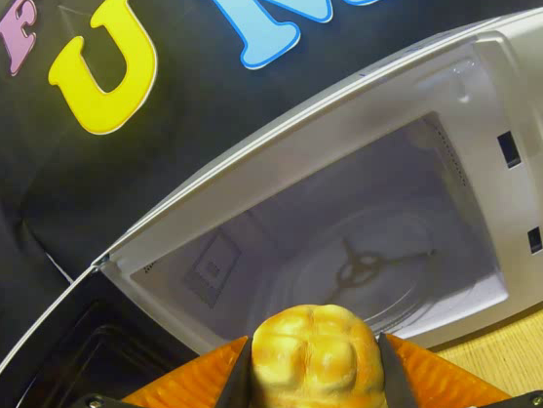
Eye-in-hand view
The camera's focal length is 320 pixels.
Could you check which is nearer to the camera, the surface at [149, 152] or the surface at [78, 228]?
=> surface at [149, 152]
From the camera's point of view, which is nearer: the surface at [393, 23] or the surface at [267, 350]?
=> surface at [267, 350]
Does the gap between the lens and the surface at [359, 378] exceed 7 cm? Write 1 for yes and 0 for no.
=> 1
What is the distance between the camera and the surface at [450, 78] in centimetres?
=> 11.1
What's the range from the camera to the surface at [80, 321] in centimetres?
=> 18.8
